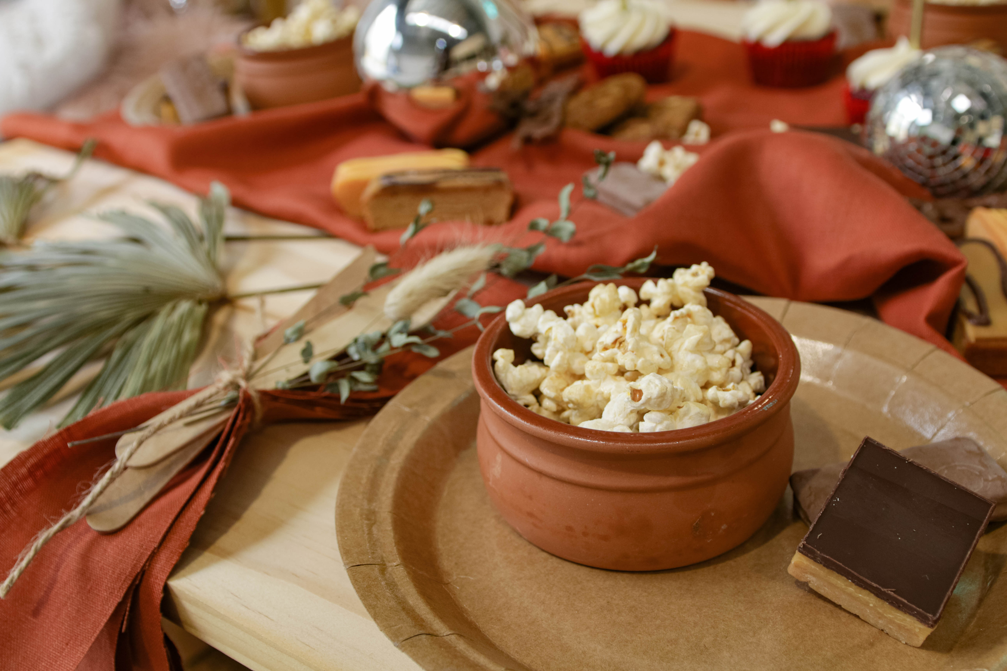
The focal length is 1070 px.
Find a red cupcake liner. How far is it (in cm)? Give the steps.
Location: (635, 61)
Opposite edges: (588, 59), (674, 59)
Size in the image = 674 - 588 = 86 px
True size: about 6.4 cm
Distance = focal length * true size / size in the image = 1070 * 6.4 / 86 = 79.6 cm
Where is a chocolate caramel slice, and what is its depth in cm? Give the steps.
Location: (892, 542)
Opposite edges: (854, 613), (930, 470)
Size in the image = sqrt((930 - 854)^2 + (613 - 470)^2) = 162 px
True size: about 5.5 cm
Distance = focal length * true size / size in the image = 1070 * 5.5 / 162 = 36.3 cm
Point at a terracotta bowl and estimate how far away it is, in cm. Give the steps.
Location: (638, 469)
Opposite edges: (484, 475), (793, 448)
Size in the image = sqrt((793 - 484)^2 + (475 - 448)^2) = 310 px
True size: about 11.0 cm
Distance = focal length * true size / size in the image = 1070 * 11.0 / 310 = 38.0 cm
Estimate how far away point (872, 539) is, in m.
0.36
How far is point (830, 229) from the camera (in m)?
0.53
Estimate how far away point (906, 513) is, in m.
0.37
